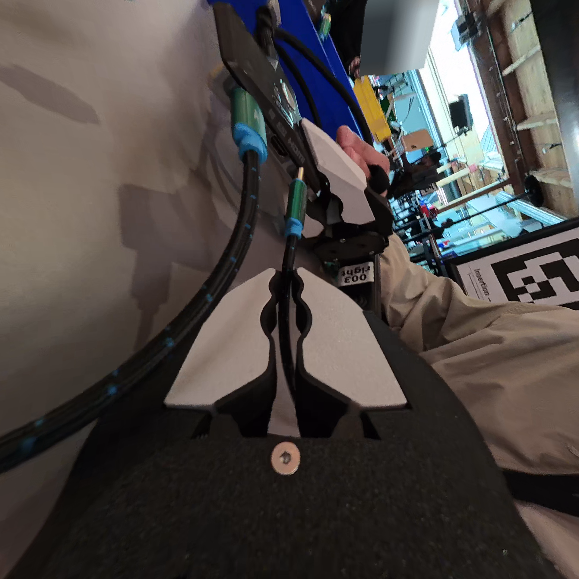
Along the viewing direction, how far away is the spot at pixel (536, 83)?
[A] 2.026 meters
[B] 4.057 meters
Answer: [B]
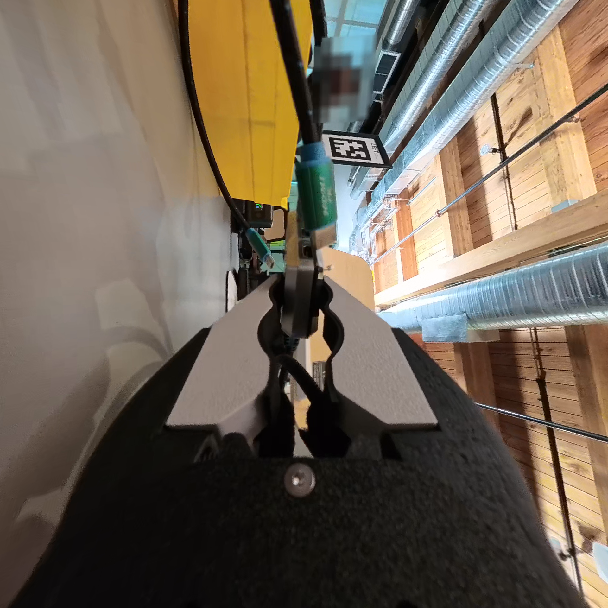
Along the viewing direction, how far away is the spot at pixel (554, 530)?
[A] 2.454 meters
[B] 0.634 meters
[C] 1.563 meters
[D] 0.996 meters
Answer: [A]
